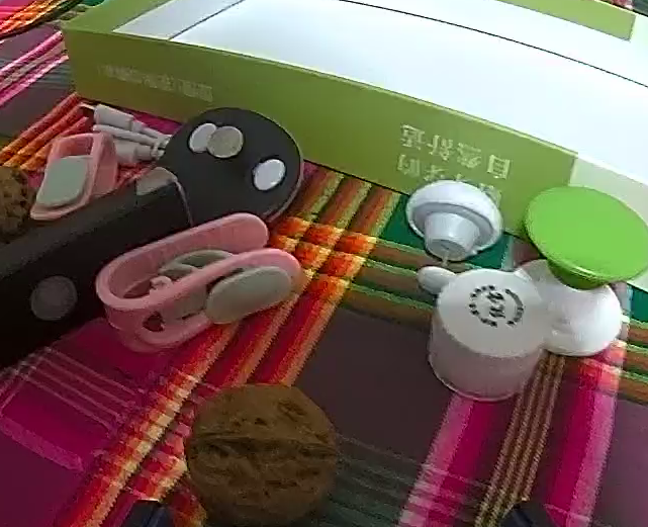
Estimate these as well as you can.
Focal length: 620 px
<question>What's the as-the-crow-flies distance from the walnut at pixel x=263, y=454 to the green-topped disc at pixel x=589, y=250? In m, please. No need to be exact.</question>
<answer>Best guess: 0.09 meters.</answer>
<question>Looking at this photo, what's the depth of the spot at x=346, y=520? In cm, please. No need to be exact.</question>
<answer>The camera is 12 centimeters from the spot at x=346, y=520.</answer>
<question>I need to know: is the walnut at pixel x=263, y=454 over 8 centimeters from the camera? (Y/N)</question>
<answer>Y</answer>
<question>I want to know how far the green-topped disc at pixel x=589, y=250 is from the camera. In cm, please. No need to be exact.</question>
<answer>14 centimeters.</answer>
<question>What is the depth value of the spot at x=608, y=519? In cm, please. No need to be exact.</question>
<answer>Roughly 12 centimeters.</answer>
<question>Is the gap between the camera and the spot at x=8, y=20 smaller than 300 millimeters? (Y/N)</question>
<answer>N</answer>
